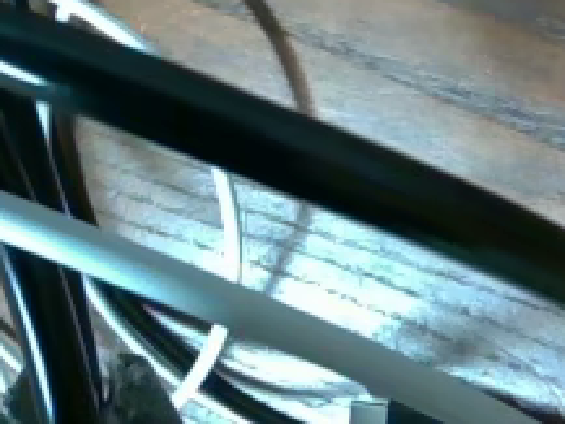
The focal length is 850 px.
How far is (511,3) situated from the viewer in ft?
0.466

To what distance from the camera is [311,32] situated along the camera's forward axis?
154mm

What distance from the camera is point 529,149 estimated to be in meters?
0.148

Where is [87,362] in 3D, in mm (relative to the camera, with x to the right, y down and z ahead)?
(-18, 14, 78)

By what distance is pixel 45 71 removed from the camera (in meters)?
0.059

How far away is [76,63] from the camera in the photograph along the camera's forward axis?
5.9 centimetres

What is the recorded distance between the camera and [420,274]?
16.1cm

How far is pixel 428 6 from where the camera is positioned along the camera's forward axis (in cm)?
14.6

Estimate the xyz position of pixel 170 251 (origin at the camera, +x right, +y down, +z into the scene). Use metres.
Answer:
(-0.024, 0.008, 0.178)

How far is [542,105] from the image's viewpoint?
145 millimetres

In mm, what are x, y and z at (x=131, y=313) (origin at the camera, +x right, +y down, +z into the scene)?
(-32, 22, 181)

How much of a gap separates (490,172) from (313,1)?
0.041 metres

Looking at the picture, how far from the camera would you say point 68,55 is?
59mm

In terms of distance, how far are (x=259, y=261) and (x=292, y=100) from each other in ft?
0.110

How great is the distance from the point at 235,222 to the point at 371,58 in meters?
0.040
